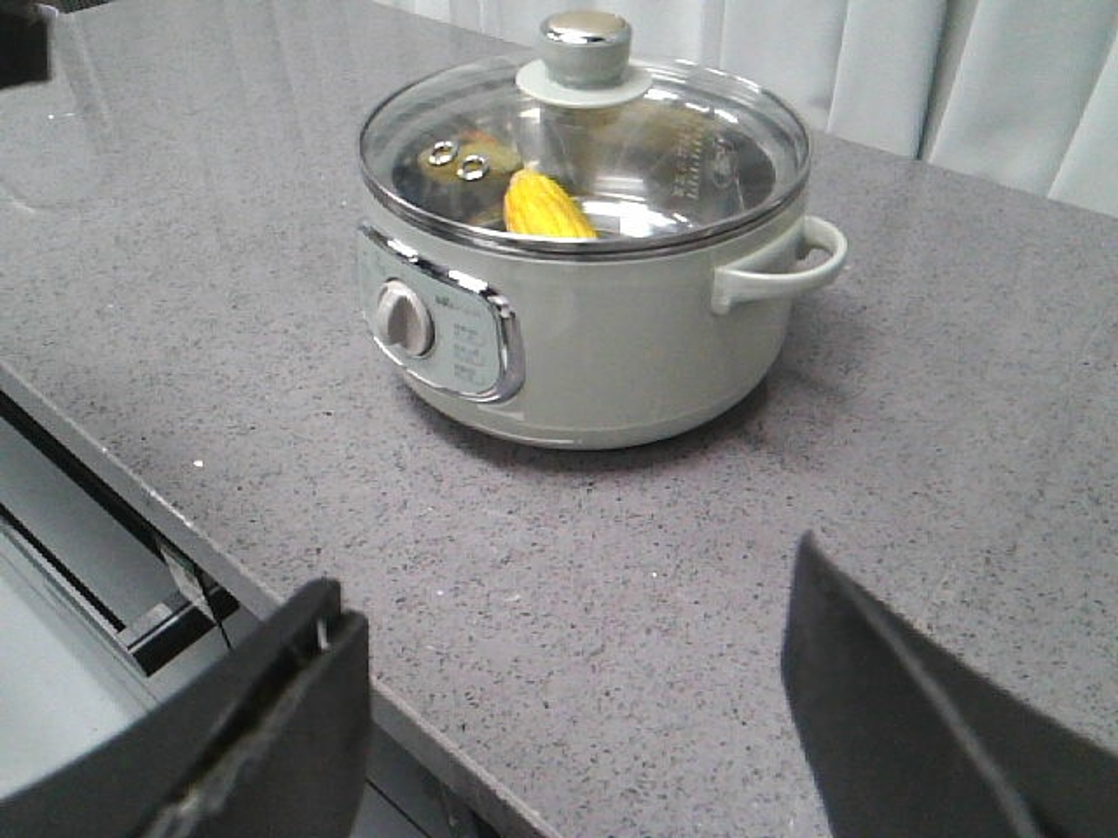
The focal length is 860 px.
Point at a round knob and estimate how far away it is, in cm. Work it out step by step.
Position in the image: (402, 322)
Edge pixels: (377, 303), (434, 334)
Size in the image = √((434 − 377)² + (334 − 303)²) = 65 px
Physical size ≈ 3.3 cm
Distance from the camera = focal length × physical size / size in the image = 860 × 3.3 / 65 = 43.7 cm
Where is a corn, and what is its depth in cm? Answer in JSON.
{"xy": [537, 205], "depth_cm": 50.0}
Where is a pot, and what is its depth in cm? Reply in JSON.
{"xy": [615, 339], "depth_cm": 39.9}
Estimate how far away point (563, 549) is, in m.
0.422
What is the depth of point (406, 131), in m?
0.493
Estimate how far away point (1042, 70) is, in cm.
65.3
